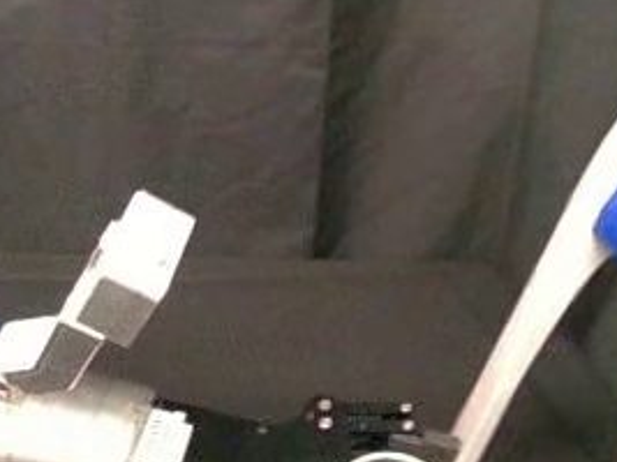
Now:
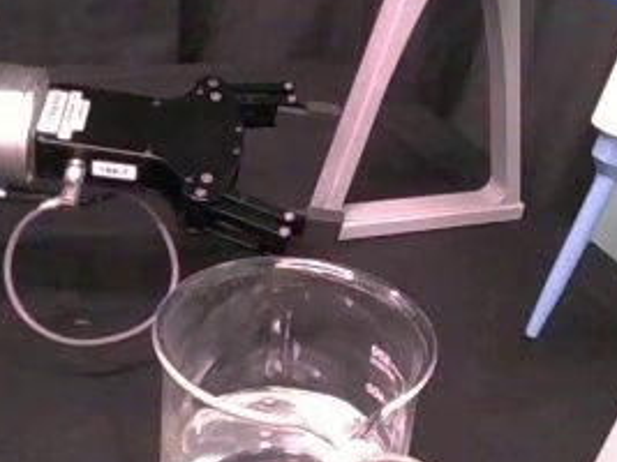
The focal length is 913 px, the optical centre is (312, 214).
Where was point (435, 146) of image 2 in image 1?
[571, 394]
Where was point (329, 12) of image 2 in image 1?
[473, 215]
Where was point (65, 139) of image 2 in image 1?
out of view
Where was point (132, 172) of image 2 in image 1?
out of view
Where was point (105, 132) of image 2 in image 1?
out of view
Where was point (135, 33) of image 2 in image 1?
[271, 227]
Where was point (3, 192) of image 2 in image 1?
out of view
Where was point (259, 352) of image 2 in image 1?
out of view
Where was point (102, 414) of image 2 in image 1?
out of view
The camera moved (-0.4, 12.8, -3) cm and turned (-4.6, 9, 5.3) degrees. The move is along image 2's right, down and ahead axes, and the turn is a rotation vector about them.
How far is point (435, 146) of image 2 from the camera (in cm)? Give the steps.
In image 1: (571, 394)
Lens distortion: small
Corrected for the turn = (571, 394) rotated by (4.6, -9, -5.3) degrees = (431, 297)
Disparity in y = 297 - 146 = 151 px
Pixels from centre = 297 - 214 = 83 px
Depth = (focal length · move down - pixels from centre · move ahead) / disparity = (913 · 12.8 - 83 · (-3)) / 151 = (11686.4 - (-249)) / 151 = 11935.4 / 151 = 79.0 cm
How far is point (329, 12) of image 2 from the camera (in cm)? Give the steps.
In image 1: (473, 215)
Lens distortion: small
Corrected for the turn = (473, 215) rotated by (4.6, -9, -5.3) degrees = (324, 134)
Disparity in y = 134 - 12 = 122 px
Pixels from centre = 134 - 214 = -80 px
Depth = (focal length · move down - pixels from centre · move ahead) / disparity = (913 · 12.8 - (-80) · (-3)) / 122 = (11686.4 - 240) / 122 = 11446.4 / 122 = 93.8 cm
